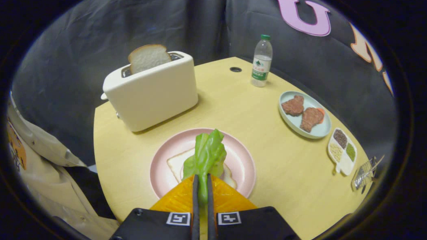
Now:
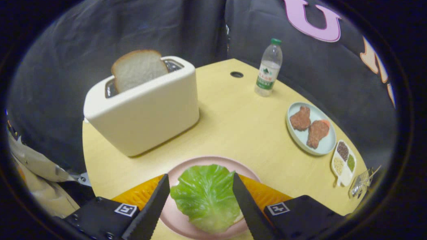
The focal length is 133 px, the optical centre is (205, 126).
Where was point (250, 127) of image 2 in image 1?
[244, 111]
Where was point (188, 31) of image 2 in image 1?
[192, 32]
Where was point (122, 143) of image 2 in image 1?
[130, 118]
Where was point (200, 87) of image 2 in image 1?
[201, 79]
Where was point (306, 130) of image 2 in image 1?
[299, 116]
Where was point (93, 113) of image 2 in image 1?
[110, 87]
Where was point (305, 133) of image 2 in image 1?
[299, 118]
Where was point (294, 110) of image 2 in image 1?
[287, 98]
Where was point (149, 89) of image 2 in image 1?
[156, 71]
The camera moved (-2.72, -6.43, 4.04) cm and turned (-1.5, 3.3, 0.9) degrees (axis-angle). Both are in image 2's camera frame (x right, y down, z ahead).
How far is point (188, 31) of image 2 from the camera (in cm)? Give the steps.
In image 1: (192, 32)
Lens distortion: too large to triangulate
Depth by eye: about 49.5 cm
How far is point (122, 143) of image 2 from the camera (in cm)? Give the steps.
In image 1: (130, 118)
Lens distortion: too large to triangulate
Depth by eye: about 21.9 cm
